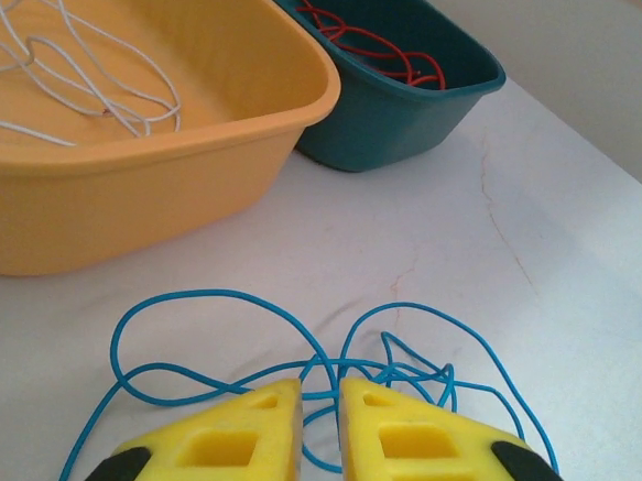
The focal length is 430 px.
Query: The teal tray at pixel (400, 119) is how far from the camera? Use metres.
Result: 0.215
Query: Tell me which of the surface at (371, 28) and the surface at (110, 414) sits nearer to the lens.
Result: surface at (110, 414)
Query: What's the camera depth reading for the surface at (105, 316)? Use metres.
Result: 0.141
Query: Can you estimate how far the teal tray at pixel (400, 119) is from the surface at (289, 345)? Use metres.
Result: 0.123
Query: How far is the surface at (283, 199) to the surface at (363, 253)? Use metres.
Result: 0.048
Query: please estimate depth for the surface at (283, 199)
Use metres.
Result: 0.214
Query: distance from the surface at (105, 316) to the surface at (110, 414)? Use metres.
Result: 0.032
